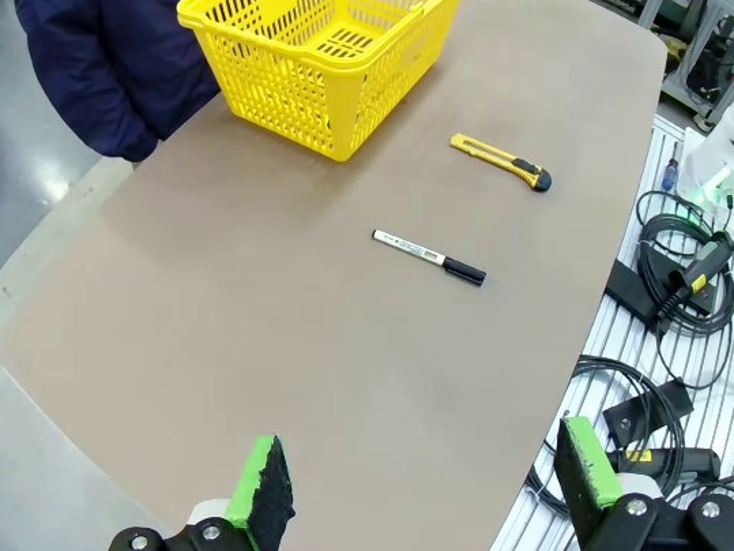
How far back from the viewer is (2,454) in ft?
3.915

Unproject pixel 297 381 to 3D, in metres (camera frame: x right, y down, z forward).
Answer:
(-0.070, 0.105, 0.484)

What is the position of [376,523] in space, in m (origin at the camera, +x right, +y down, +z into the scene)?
(0.007, 0.230, 0.420)

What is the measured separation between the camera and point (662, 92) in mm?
2186

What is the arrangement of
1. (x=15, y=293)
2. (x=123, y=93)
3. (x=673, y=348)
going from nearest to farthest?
(x=673, y=348) < (x=123, y=93) < (x=15, y=293)

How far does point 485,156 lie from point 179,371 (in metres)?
0.459

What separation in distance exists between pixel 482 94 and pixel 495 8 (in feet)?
0.927

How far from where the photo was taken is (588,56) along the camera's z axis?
77.7 centimetres

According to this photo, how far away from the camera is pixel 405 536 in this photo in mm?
415

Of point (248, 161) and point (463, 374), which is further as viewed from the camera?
point (248, 161)

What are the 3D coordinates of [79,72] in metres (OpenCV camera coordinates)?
(-0.451, -0.317, 0.635)

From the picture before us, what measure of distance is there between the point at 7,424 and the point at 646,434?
170.9cm

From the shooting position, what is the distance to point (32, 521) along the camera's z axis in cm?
110.6

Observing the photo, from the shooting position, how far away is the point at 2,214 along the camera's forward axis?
1.647m

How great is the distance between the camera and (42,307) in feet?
1.669

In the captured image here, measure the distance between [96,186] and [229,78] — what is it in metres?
1.457

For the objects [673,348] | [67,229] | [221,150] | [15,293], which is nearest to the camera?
[221,150]

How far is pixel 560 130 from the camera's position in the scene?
672 mm

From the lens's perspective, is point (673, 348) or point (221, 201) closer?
point (221, 201)

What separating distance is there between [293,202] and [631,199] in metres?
0.459

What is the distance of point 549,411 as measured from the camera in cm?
47.6

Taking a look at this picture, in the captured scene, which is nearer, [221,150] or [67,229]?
[221,150]

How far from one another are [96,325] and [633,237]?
818 mm
